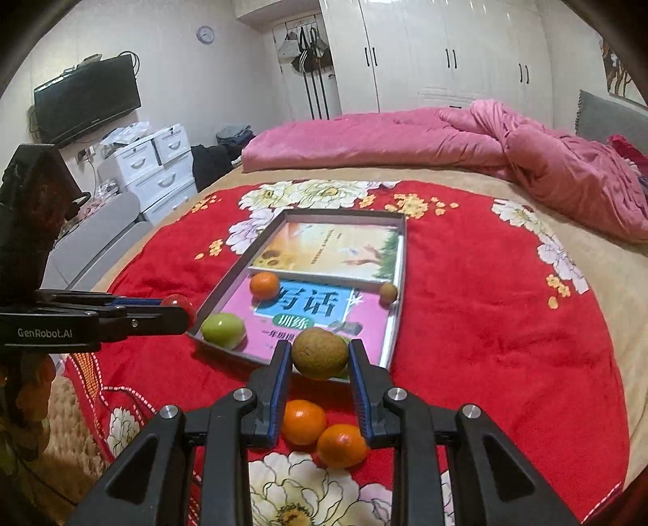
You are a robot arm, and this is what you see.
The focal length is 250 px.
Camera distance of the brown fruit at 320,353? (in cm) 10.9 cm
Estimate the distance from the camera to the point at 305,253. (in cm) 37.1 cm
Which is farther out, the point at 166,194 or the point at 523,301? the point at 166,194
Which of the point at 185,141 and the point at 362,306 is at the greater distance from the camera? the point at 185,141
